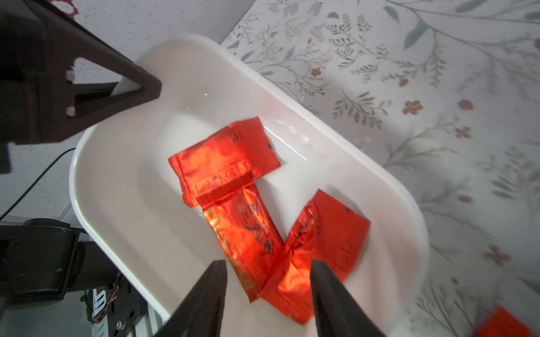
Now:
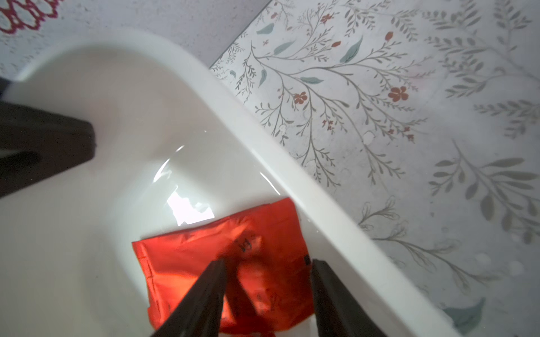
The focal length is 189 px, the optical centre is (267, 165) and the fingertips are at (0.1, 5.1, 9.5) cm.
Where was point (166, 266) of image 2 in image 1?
[190, 163]
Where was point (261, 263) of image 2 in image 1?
[244, 146]
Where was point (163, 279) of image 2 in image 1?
[189, 172]
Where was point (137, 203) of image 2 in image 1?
[168, 141]
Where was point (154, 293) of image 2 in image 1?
[185, 183]
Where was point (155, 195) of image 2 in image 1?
[180, 132]
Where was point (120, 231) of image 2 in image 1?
[158, 161]
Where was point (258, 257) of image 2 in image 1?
[242, 144]
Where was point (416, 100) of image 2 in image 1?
[324, 73]
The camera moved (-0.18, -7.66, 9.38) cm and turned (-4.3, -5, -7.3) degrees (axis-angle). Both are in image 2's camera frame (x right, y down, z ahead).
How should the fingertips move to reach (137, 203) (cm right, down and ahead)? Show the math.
Same point in image 1: (168, 141)
Lens distortion: small
Corrected for the turn = (168, 141) rotated by (4.3, 5, 7.3) degrees = (191, 117)
Shift in y = 117 - 203 = -86 px
Pixels from centre = 117 - 165 = -48 px
Depth = (focal length · move down - pixels from centre · move ahead) / shift = (189 · (-7.66) - (-48) · 9.38) / (-86) = (-1447.74 - (-450.24)) / (-86) = -997.5 / (-86) = 11.6 cm
Right of the camera = (x - centre x) · depth / focal length = (137 - 267) · 11.6 / 189 = -8.0 cm
Down from the camera = (y - centre y) · depth / focal length = (203 - 165) · 11.6 / 189 = 2.3 cm
Offset = (right, down, depth) - fingertips = (-8.0, 2.3, 11.6) - (0.1, 5.1, 9.5) = (-8.1, -2.8, 2.1) cm
Between the fingers? no
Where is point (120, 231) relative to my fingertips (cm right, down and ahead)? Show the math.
Same point in image 1: (158, 161)
Lens distortion: small
Corrected for the turn = (158, 161) rotated by (4.3, 5, 7.3) degrees = (180, 135)
Shift in y = 135 - 231 = -96 px
Pixels from centre = 135 - 165 = -30 px
Depth = (focal length · move down - pixels from centre · move ahead) / shift = (189 · (-7.66) - (-30) · 9.38) / (-96) = (-1447.74 - (-281.4)) / (-96) = -1166.34 / (-96) = 12.1 cm
Right of the camera ≈ -9.4 cm
Down from the camera ≈ 4.0 cm
Offset = (right, down, depth) - fingertips = (-9.4, 4.0, 12.1) - (0.1, 5.1, 9.5) = (-9.5, -1.1, 2.6) cm
Between the fingers? no
